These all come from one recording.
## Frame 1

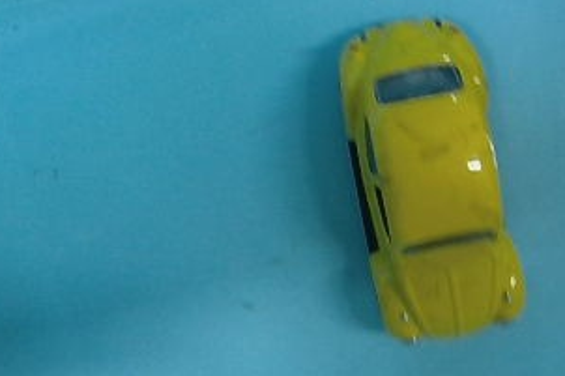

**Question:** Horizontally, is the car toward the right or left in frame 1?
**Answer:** right

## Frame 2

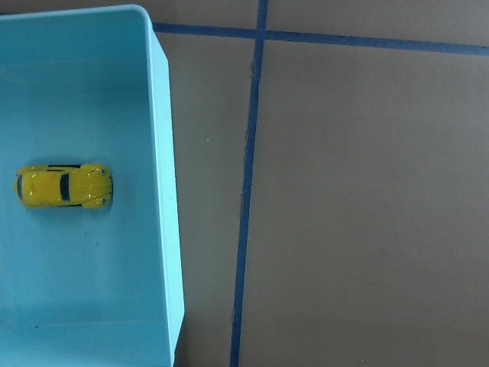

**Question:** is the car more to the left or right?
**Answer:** left

